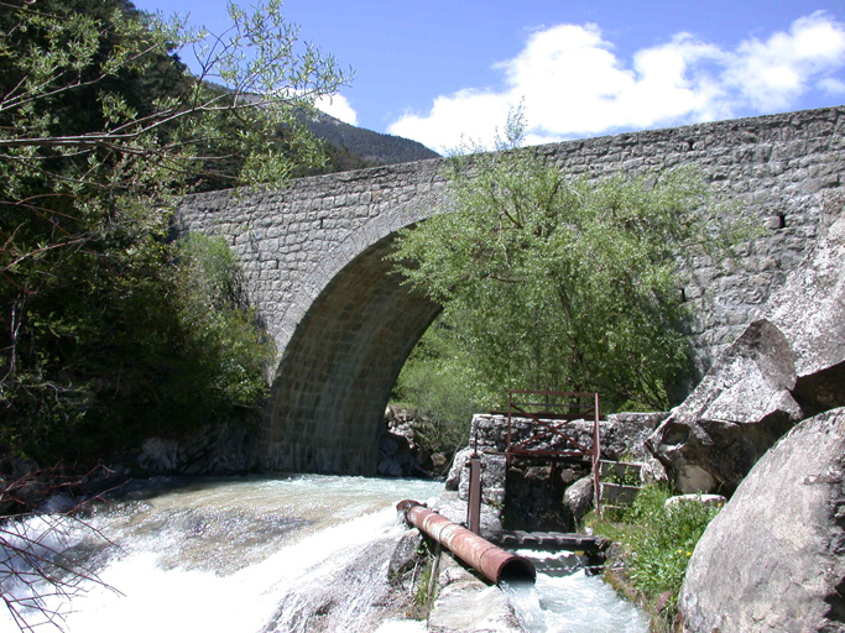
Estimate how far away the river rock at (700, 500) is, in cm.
398.0
